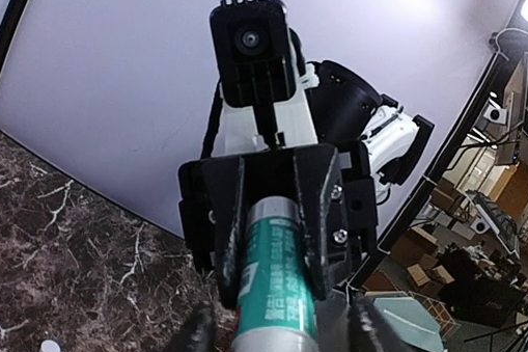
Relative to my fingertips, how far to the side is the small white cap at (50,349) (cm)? 25.8 to the left
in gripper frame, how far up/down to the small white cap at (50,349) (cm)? 26.3 down
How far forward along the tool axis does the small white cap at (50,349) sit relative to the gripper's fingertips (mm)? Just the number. 99
